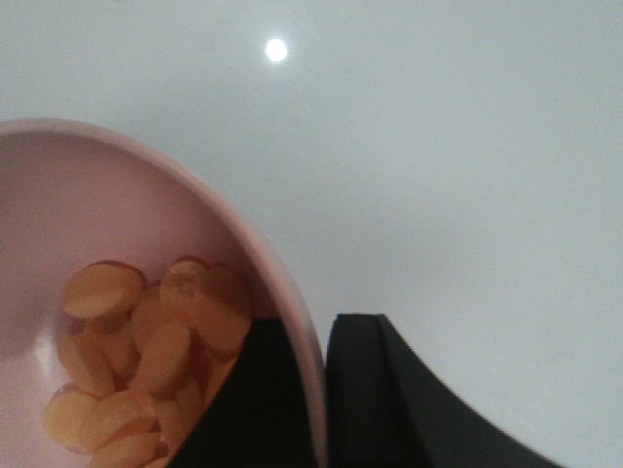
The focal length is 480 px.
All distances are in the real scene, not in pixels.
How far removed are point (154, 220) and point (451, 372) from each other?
15.4 centimetres

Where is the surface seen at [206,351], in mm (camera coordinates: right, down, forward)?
(-32, 40, 149)

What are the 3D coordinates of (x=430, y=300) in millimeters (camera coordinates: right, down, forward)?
(58, 37, 228)

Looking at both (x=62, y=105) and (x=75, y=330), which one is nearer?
(x=75, y=330)

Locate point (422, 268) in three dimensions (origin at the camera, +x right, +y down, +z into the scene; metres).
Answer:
(0.055, 0.022, 0.229)

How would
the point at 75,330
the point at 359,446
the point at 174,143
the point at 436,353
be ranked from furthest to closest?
the point at 174,143, the point at 436,353, the point at 75,330, the point at 359,446

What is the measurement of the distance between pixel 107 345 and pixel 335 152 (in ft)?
0.451

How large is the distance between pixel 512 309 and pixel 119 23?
0.256 meters

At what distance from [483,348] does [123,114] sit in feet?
0.721

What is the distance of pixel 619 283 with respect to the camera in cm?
22.2

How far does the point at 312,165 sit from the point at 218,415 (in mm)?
172

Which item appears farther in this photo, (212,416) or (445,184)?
(445,184)

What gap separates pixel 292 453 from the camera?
0.072 m

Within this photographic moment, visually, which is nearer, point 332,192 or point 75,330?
point 75,330

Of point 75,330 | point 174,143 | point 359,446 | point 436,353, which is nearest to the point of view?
point 359,446

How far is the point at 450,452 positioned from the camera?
0.216 feet

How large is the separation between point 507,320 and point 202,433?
0.185 metres

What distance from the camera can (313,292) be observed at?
0.226m

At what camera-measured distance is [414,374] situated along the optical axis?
3.41 inches

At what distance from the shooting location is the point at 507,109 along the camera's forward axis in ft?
0.789

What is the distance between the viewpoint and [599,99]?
23.6 centimetres

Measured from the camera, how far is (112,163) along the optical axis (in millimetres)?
125

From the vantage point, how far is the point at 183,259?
0.489 feet
